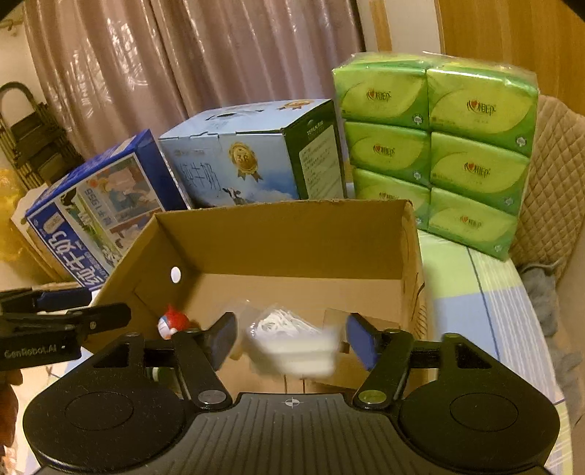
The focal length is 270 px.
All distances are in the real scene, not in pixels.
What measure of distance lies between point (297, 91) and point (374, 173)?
3.026 ft

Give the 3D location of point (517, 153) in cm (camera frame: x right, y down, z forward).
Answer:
(24.4, -10.7, 20.6)

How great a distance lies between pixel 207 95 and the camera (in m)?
1.083

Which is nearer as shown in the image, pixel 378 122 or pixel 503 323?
pixel 503 323

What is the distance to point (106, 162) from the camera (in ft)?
1.014

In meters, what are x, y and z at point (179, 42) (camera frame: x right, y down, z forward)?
(-0.497, -0.927, 0.863)

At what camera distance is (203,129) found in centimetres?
34.4

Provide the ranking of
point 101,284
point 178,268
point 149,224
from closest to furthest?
point 149,224 < point 178,268 < point 101,284

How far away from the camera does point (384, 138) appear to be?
326mm

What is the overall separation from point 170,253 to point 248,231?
0.455 ft

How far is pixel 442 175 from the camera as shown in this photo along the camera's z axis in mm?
301

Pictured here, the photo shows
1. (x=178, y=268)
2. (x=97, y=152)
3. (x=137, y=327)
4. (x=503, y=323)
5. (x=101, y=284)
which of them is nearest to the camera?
(x=503, y=323)

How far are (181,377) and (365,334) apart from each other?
0.229ft

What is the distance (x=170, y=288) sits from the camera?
376 mm

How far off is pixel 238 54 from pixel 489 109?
1190 mm

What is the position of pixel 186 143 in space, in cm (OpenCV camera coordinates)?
(-15.5, -16.0, 35.9)

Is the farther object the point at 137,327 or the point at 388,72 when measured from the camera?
the point at 137,327

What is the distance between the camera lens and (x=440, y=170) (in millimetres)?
299

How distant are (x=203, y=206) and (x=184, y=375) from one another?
17.04 inches

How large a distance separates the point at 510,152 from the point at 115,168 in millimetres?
501

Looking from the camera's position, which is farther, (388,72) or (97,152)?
(97,152)

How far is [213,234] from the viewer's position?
346 millimetres

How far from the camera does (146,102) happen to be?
1.116 metres
